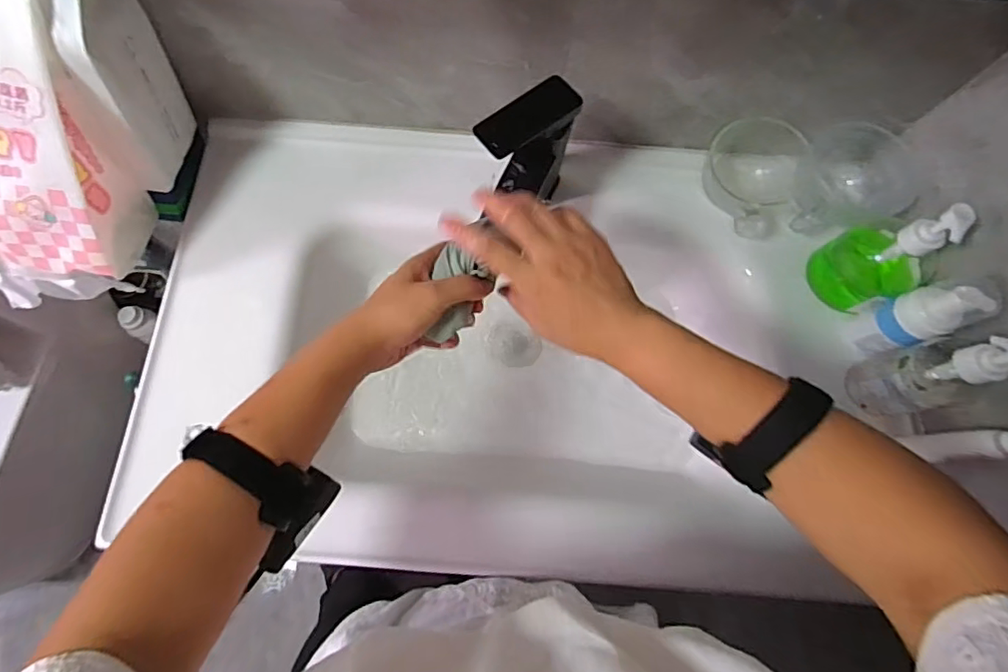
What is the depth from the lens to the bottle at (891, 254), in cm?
55.7
